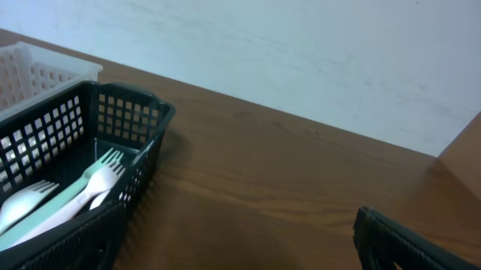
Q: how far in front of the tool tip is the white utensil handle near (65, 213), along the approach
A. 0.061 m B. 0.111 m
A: B
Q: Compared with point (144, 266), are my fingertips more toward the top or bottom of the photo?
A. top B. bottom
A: A
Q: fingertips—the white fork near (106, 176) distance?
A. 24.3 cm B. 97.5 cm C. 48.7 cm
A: A
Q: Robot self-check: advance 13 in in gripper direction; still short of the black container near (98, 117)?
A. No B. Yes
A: A
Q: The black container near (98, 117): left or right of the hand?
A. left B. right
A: A
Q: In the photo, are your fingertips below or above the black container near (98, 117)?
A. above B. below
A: B
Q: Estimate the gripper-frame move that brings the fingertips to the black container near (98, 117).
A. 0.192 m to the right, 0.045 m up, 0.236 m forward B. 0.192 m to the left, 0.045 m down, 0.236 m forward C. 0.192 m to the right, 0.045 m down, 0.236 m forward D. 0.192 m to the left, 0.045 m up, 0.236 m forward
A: B
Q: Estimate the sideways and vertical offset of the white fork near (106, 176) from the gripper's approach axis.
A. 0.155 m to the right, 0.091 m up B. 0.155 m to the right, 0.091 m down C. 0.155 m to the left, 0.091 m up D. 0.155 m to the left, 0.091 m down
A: D
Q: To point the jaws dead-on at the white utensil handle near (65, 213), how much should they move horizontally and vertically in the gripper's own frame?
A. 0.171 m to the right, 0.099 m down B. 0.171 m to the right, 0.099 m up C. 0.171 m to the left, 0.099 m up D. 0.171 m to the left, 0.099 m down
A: D
